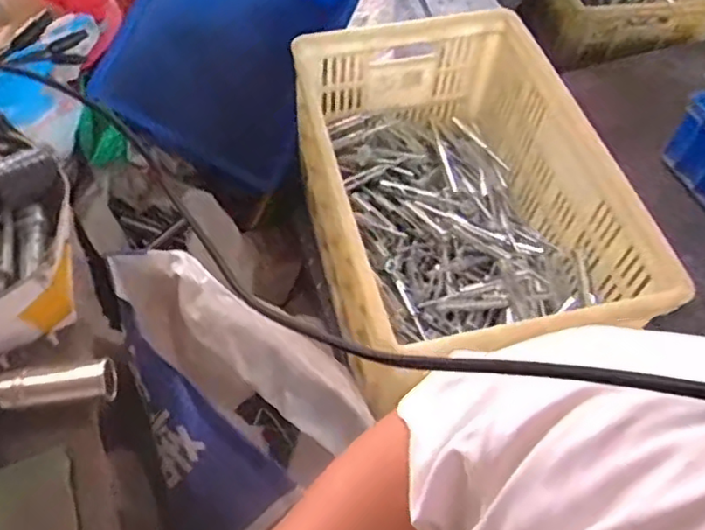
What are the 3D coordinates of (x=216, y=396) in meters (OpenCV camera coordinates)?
(-0.166, 0.159, 0.756)

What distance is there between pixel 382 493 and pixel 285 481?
286mm

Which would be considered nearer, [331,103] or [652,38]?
[331,103]

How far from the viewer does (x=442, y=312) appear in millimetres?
796

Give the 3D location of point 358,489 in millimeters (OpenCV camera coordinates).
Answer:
(3, 134, 381)

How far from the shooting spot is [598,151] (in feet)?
2.34

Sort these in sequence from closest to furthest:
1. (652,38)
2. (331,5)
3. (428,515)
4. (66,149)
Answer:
(428,515) < (66,149) < (331,5) < (652,38)

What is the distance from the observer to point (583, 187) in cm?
73.9

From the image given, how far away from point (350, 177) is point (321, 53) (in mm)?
189

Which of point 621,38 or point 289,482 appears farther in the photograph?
point 621,38

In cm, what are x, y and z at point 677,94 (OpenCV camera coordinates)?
(57.4, -30.2, 113.5)

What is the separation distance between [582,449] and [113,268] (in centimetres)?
54.4

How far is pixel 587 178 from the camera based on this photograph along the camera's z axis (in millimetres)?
726

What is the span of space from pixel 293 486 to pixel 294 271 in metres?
0.50

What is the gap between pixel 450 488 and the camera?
12.98 inches

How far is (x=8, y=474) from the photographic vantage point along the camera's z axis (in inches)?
15.01

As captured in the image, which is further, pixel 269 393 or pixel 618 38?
pixel 618 38

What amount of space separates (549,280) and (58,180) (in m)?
0.61

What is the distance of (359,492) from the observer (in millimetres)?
381

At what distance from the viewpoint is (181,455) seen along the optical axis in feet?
2.05

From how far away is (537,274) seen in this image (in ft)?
2.71

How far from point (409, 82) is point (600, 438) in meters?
0.75

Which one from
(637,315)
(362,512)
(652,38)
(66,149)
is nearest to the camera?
(362,512)
